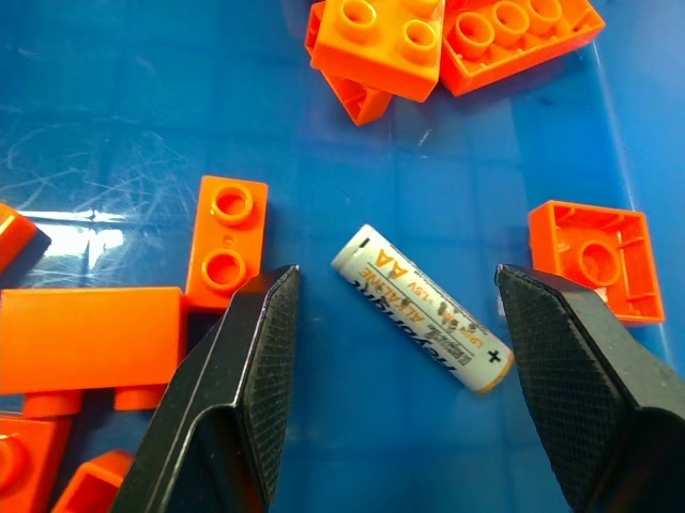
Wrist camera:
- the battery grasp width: 1.4 centimetres
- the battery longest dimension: 5.1 centimetres
